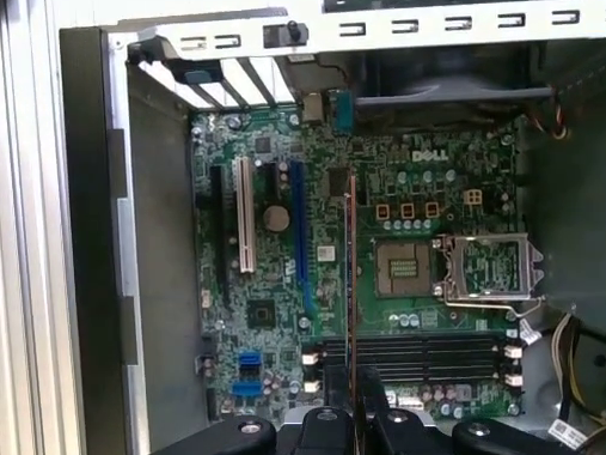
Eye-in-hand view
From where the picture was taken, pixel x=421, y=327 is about 355 millimeters away.
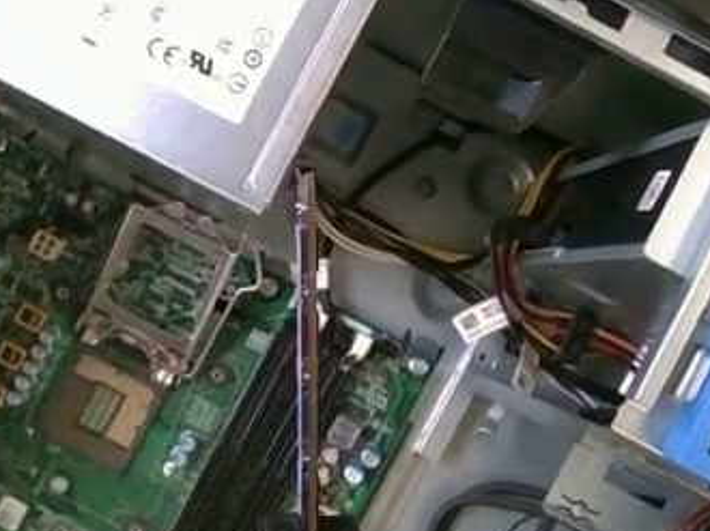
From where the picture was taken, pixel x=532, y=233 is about 312 millimeters away.
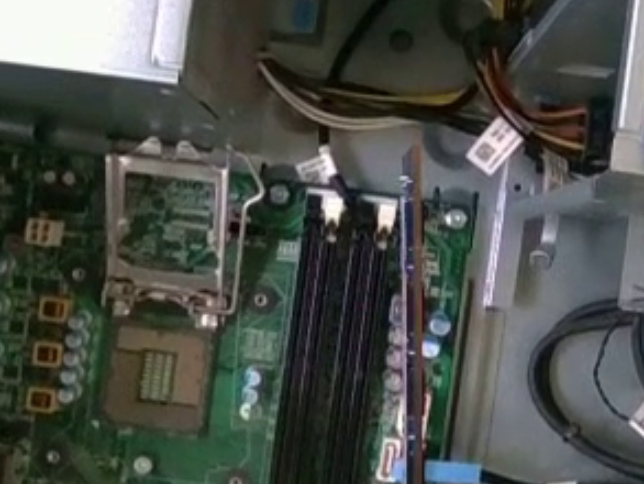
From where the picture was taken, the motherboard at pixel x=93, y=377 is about 355 millimeters away.
